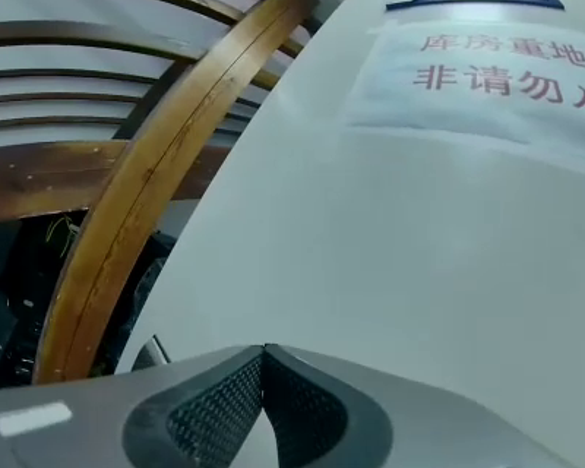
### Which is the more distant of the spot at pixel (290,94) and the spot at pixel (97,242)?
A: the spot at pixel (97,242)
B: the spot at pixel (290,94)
A

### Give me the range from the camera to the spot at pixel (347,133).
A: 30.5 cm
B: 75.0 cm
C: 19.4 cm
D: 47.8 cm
C

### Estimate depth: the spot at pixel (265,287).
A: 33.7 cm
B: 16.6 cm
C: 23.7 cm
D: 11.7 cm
B

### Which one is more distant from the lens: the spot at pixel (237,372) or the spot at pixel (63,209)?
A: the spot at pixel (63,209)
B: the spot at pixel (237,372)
A

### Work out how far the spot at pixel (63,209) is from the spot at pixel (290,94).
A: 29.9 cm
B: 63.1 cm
B

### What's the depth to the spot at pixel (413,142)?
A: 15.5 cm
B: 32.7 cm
A

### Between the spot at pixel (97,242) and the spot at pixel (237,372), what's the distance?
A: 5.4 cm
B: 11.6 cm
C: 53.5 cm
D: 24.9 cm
C

